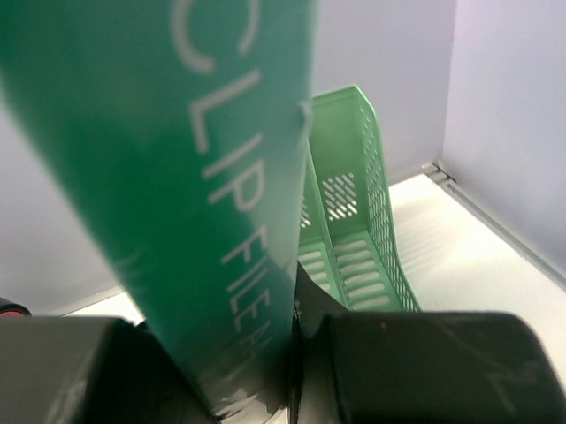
The direct distance between the clip file at (212, 177) and the point at (457, 19) works out to 67cm.
The direct distance between the point at (480, 89) and the point at (220, 18) works out to 65cm.
The direct distance between the rack at (358, 220) and the point at (358, 411) works out to 58cm.
